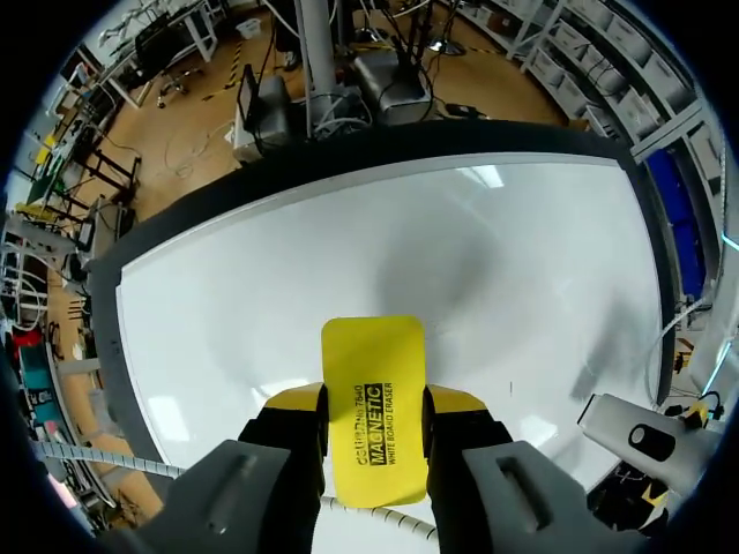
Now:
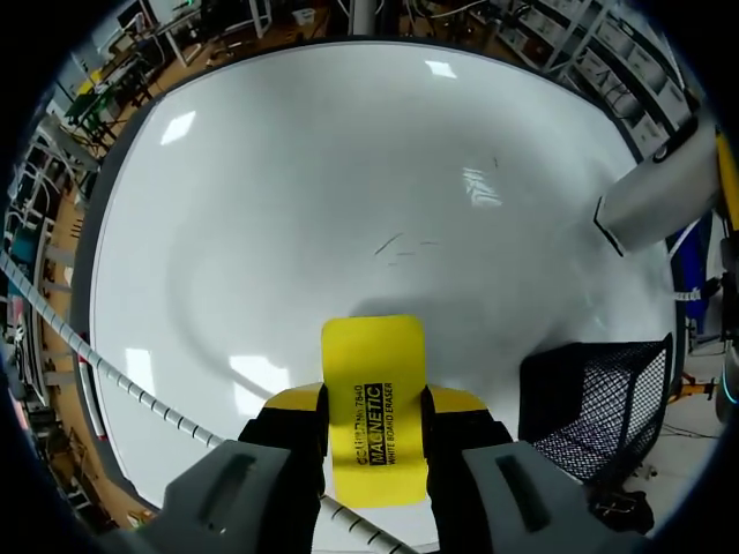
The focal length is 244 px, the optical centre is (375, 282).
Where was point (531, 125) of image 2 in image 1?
[556, 293]
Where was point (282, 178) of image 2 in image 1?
hidden
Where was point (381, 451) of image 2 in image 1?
moved
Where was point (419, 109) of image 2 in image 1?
[445, 348]
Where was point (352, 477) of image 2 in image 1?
moved
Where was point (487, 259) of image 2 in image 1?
hidden
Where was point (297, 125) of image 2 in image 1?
hidden
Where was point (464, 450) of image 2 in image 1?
on the gripper
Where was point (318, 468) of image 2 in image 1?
on the gripper
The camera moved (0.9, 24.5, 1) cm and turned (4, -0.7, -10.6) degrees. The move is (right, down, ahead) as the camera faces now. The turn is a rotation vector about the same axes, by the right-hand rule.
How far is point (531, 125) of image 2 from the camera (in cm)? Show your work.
Same point in image 1: (556, 293)
Lens distortion: too large to triangulate
Depth ≈ 19.5 cm
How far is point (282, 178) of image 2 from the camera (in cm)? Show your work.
Same point in image 1: hidden, so can't triangulate
Depth ≈ 16.4 cm
